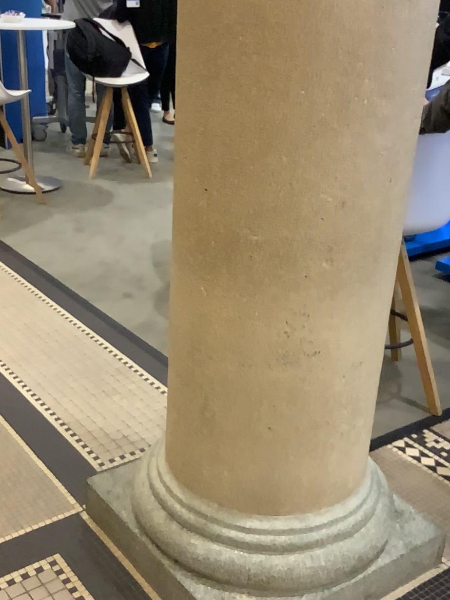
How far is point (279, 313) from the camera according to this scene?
1673 millimetres

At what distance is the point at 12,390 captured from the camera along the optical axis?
2868 mm

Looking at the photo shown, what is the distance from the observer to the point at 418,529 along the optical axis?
2130 mm

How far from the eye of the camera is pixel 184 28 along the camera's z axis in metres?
1.56

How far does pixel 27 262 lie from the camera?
416 cm

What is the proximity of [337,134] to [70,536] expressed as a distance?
134 centimetres

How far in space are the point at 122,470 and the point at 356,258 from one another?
1.00 meters

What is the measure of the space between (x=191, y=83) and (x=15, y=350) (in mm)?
1889

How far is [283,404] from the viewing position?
1762 mm

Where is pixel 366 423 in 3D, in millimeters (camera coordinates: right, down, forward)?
(350, 304, 1937)

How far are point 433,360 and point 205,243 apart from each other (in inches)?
75.4

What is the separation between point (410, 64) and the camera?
154cm

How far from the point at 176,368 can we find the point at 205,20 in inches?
30.6

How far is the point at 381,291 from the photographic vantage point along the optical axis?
1.76 meters

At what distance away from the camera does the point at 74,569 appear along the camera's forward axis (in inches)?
80.6

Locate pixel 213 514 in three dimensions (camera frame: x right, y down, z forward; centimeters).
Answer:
(-3, 52, 190)

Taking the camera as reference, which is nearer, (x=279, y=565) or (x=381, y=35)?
(x=381, y=35)

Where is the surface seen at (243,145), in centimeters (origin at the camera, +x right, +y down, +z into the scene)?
(3, -31, 156)

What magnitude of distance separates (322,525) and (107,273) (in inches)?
94.3
